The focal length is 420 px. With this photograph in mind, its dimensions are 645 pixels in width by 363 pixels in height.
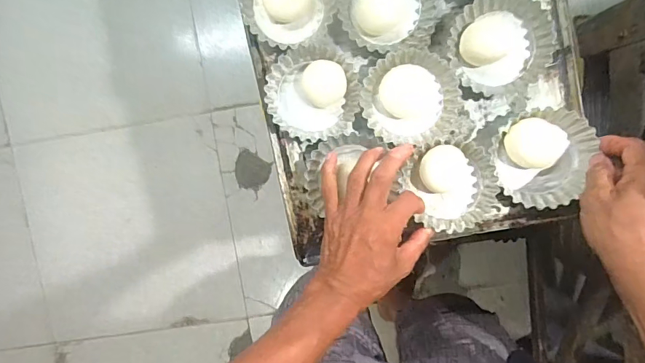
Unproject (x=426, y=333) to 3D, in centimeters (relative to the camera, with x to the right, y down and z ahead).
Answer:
(15.9, 23.3, 64.4)

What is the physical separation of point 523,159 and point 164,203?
989 millimetres

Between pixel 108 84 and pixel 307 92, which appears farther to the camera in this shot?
pixel 108 84

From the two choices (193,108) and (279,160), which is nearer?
(279,160)

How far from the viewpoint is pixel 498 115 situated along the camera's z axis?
46.4cm

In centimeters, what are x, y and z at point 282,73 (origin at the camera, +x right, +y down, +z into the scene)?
(-4.4, -11.9, 46.4)

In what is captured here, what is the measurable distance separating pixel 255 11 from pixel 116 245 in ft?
3.132

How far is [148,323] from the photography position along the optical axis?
120.8cm

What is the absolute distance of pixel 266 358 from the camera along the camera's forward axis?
1.125 ft

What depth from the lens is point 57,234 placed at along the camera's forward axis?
3.902ft

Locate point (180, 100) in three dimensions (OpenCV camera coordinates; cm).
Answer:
(-38.5, -21.8, 113.7)

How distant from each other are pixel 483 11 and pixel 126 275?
113.2cm

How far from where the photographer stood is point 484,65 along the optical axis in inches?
17.86

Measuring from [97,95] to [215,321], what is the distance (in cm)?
70.3

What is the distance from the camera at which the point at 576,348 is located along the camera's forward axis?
30.96 inches

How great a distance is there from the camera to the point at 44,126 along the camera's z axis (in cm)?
115.4

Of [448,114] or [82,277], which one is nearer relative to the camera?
[448,114]

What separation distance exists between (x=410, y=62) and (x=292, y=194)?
0.196 metres

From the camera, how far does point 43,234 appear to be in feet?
3.907

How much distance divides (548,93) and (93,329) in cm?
128.9

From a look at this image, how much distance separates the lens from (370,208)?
0.400 meters
